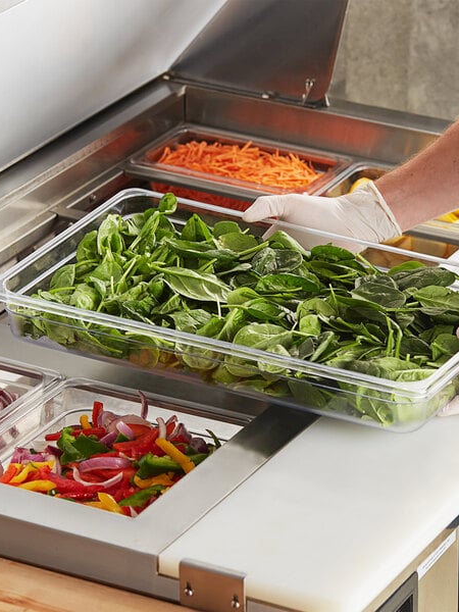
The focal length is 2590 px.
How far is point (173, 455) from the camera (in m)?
2.570
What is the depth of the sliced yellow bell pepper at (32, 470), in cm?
255.7
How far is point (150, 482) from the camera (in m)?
2.543
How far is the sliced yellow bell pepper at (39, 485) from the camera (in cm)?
252.8
